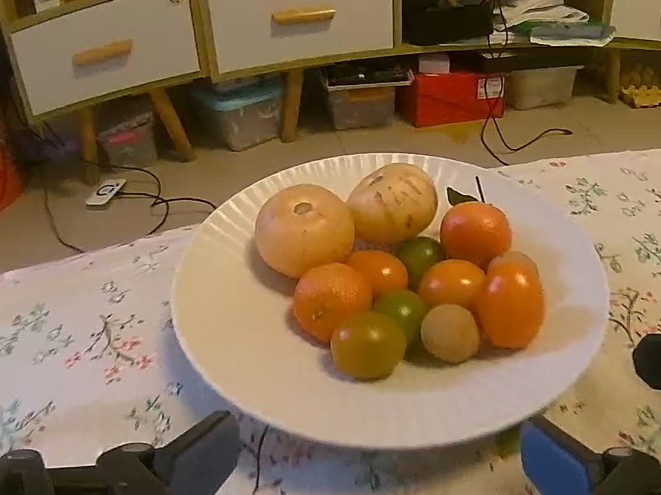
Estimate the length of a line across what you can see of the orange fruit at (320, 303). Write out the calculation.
Physical size ≈ 3.7 cm
Opposite edges: (297, 322), (359, 273)
Size in pixels = √((359 - 297)² + (322 - 273)²) = 79 px
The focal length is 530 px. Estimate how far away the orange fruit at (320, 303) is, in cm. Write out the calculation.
Depth = focal length × physical size / size in pixels = 530 × 3.7 / 79 = 24.8 cm
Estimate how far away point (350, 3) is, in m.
0.93
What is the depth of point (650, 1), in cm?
105.4
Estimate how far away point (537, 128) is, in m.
1.17
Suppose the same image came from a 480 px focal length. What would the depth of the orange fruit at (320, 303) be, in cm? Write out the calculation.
Depth = focal length × physical size / size in pixels = 480 × 3.7 / 79 = 22.5 cm
